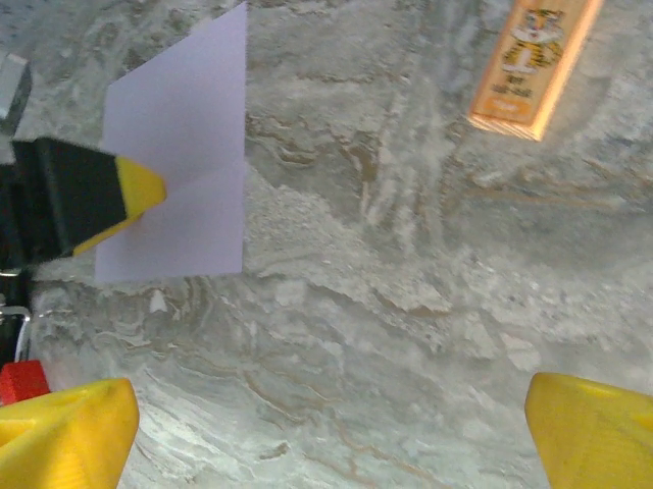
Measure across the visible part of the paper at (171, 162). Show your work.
True size ≈ 19.4 cm
Endpoints: (168, 276), (176, 44)
Size in the image = √((176 − 168)² + (276 − 44)²) = 232 px
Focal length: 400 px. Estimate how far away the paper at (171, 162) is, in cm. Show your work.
Depth = focal length × true size / size in the image = 400 × 19.4 / 232 = 33.4 cm
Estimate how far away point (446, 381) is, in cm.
17.8
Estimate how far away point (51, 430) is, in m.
0.067
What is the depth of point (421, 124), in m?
0.198
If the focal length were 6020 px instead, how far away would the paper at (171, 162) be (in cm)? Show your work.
Depth = focal length × true size / size in the image = 6020 × 19.4 / 232 = 503.4 cm
